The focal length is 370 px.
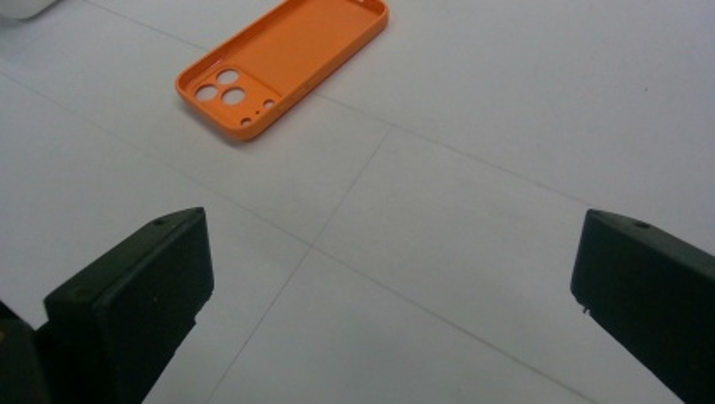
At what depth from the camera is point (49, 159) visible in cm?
24.1

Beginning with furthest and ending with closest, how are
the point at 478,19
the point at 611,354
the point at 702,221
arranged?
the point at 478,19, the point at 702,221, the point at 611,354

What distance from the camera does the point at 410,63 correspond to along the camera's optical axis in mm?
255

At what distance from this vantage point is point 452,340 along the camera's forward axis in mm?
171

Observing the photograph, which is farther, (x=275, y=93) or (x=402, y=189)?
(x=275, y=93)

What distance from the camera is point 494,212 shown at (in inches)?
7.84

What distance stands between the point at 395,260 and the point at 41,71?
30.9cm

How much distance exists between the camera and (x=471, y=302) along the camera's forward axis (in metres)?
0.179

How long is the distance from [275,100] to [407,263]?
5.53 inches

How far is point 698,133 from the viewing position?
212 millimetres

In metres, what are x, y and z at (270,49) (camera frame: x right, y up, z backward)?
(-0.063, 0.112, -0.269)

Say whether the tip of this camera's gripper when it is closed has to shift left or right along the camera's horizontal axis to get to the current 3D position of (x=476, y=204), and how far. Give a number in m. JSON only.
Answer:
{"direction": "right", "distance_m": 0.057}

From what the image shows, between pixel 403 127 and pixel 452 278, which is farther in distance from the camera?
pixel 403 127

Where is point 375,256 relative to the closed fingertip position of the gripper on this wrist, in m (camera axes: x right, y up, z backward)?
(0.001, -0.023, -0.081)

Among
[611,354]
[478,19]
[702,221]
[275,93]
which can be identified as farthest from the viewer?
[478,19]

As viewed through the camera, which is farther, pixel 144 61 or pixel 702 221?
pixel 144 61

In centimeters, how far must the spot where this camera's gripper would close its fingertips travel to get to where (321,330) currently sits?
9.1

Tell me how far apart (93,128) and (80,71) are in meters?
0.065

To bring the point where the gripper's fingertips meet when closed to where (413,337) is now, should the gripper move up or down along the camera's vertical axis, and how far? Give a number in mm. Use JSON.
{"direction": "down", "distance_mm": 58}

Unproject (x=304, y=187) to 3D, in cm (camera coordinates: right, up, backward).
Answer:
(-3.1, 0.8, -21.6)

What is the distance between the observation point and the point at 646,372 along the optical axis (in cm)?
15.9

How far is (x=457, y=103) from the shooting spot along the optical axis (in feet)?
0.772

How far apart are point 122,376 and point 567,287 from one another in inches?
7.28

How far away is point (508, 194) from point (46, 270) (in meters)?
0.262

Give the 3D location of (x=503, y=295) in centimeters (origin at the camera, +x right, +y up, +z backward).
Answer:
(7.2, -4.6, -17.9)

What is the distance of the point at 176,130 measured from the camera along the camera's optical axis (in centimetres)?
24.4

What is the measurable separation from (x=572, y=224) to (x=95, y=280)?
0.205 m
